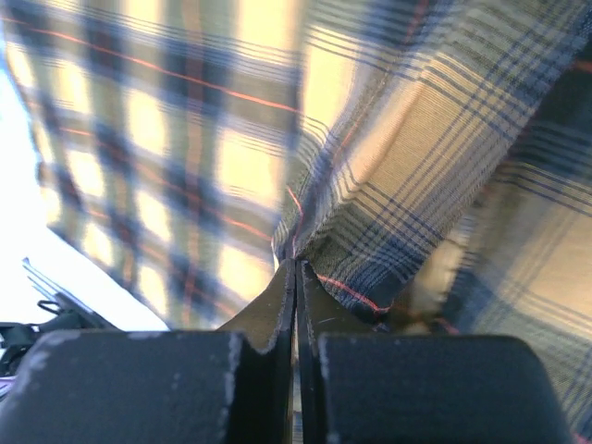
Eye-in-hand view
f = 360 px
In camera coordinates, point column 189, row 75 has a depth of 28.1 cm.
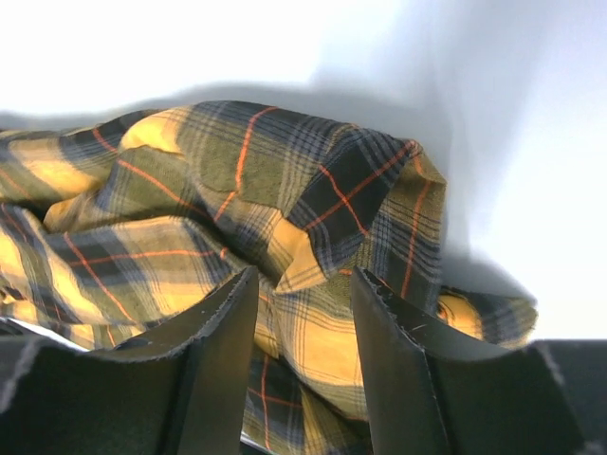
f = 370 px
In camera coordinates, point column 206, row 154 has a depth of 16.9 cm.
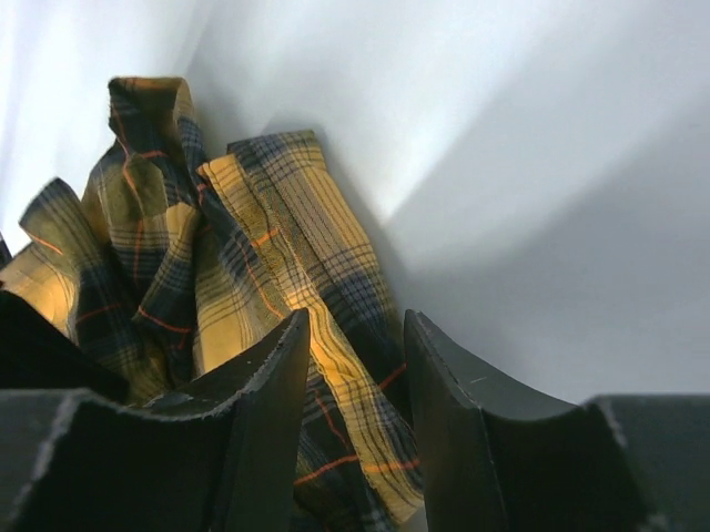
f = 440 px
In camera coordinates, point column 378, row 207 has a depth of 16.9 cm.
